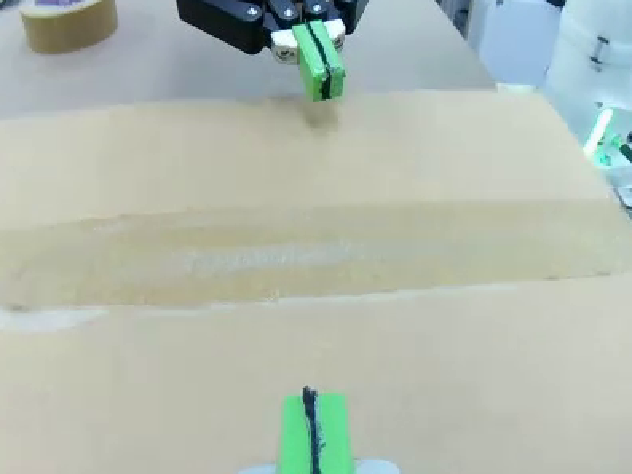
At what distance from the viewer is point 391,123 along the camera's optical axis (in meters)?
0.305

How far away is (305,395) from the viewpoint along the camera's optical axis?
0.436 ft

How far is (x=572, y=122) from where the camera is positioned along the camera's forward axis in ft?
2.192

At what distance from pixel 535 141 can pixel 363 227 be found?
0.126 m

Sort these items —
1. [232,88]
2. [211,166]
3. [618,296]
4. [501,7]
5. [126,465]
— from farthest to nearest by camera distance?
[501,7] → [232,88] → [211,166] → [618,296] → [126,465]

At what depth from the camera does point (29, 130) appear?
0.959 ft

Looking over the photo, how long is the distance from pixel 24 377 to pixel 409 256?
159 mm

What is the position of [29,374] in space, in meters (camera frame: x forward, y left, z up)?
(0.189, 0.104, -0.050)

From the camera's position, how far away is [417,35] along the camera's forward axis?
62.1cm

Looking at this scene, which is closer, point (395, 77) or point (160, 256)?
point (160, 256)

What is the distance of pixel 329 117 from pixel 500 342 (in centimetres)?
15.3

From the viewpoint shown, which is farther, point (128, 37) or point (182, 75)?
point (128, 37)

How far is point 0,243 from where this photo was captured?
0.231m

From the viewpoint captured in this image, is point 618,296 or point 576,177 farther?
point 576,177

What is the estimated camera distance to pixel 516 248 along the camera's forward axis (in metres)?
0.246

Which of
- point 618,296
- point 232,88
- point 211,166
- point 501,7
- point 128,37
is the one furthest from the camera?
point 501,7

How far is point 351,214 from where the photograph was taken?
254mm

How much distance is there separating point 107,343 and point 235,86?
37.1cm

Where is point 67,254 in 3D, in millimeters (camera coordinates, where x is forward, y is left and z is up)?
(229, 104, -7)

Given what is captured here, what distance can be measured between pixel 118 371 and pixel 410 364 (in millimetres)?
105

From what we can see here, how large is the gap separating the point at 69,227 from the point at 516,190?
0.210 m

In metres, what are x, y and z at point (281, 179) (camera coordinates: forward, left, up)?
(0.267, 0.016, 0.027)

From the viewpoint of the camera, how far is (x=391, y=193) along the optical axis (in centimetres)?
26.5
